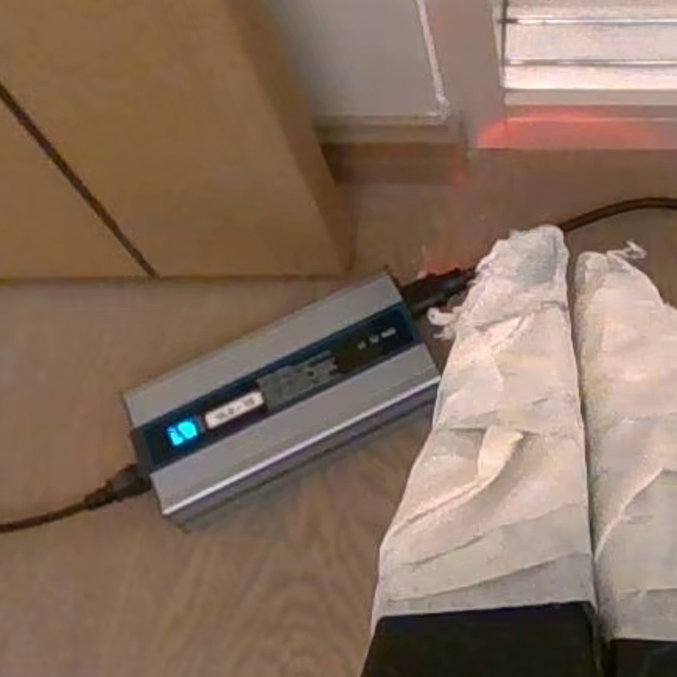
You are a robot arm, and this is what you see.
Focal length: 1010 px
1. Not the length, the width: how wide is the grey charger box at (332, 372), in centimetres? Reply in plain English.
A grasp on the grey charger box at (332, 372) requires a jaw opening of about 11.0 centimetres.
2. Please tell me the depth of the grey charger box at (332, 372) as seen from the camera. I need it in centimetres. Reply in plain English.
Seen from the camera, the grey charger box at (332, 372) lies at a depth of 75.6 centimetres.
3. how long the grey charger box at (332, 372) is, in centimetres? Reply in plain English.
The estimate for the length of the grey charger box at (332, 372) is 22.3 centimetres.
